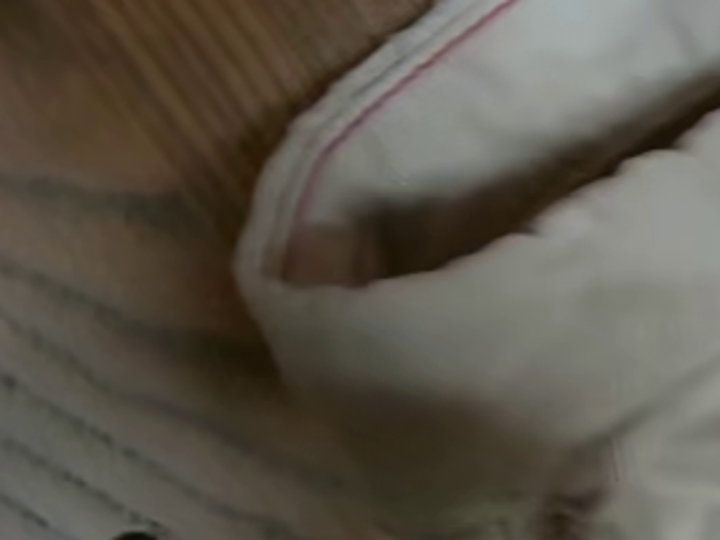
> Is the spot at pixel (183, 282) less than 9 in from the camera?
Yes
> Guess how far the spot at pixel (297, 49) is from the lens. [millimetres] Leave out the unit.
134
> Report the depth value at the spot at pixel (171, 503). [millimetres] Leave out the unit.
142
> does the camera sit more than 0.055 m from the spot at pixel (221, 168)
Yes
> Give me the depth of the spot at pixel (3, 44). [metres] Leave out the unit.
0.131
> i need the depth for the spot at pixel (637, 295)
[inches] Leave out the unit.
4.8
